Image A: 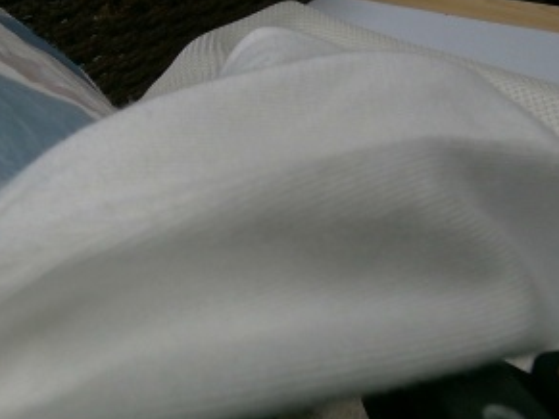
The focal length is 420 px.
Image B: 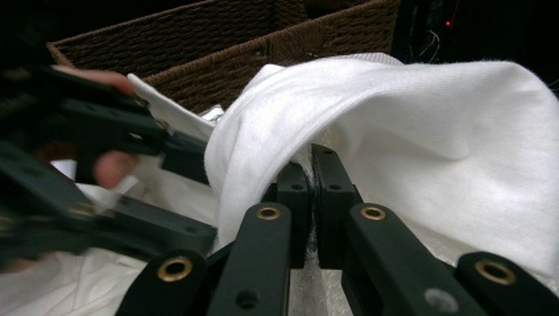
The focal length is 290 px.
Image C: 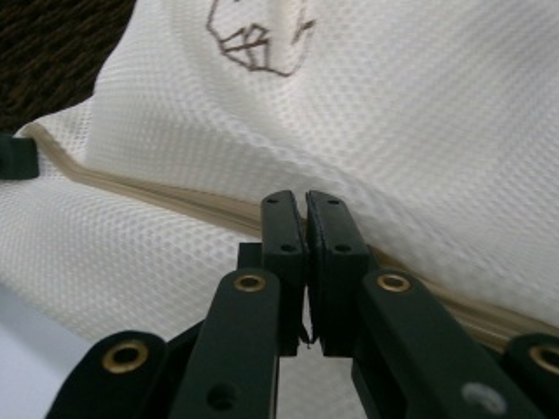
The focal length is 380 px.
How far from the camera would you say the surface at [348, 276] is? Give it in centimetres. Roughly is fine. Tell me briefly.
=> Its depth is about 8 cm.
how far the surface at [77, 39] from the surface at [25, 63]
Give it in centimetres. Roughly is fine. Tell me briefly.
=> Close to 4 cm.
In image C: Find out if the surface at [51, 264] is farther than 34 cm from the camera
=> no
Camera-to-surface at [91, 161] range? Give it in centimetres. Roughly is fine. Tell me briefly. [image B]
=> That's 14 cm.
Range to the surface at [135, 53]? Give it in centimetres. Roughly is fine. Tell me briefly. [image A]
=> Roughly 26 cm.
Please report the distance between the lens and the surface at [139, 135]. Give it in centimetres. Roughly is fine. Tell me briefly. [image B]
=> That's 15 cm.
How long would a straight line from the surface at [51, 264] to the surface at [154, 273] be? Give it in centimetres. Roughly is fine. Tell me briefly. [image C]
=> ~7 cm
